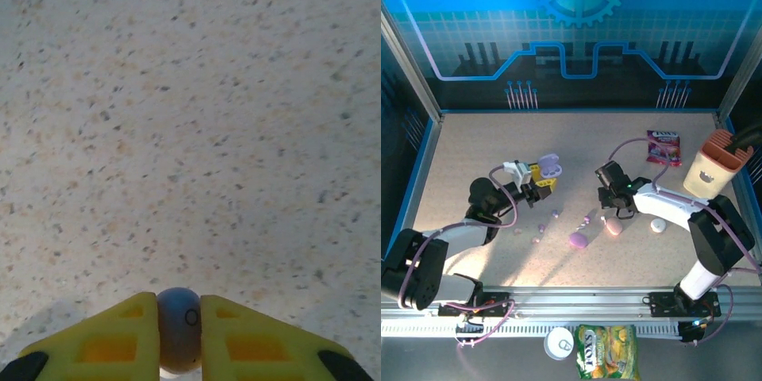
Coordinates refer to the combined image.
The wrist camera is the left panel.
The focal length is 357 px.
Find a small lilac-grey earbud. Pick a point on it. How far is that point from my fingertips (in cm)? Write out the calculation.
Where the fingertips would meet: at (181, 315), depth ≈ 9.3 cm
Small lilac-grey earbud: at (178, 324), depth ≈ 8.6 cm
Forward = object depth - fingertip depth = 8.6 - 9.3 = -0.7 cm
Right of the fingertips ≈ -0.1 cm
Down from the fingertips ≈ 0.0 cm
Distance = sqrt(forward^2 + right^2 + down^2) = sqrt((-0.7)^2 + (-0.1)^2 + 0.0^2) = 0.7 cm
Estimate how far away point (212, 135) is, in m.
0.15
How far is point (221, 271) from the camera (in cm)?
14.7
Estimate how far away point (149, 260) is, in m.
0.15
